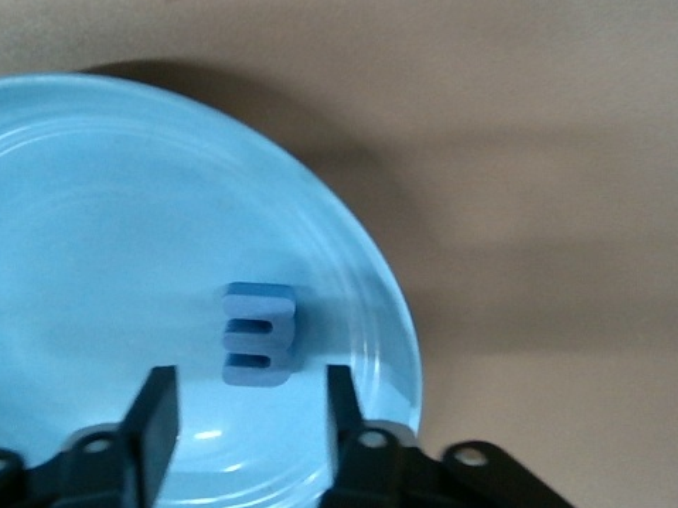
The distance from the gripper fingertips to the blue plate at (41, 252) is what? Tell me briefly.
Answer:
Measured from the fingertips, the blue plate at (41, 252) is 85 mm away.
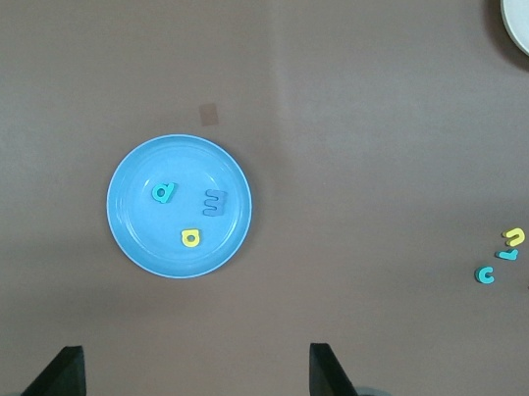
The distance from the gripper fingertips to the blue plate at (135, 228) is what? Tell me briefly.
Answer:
Measured from the fingertips, the blue plate at (135, 228) is 392 mm away.
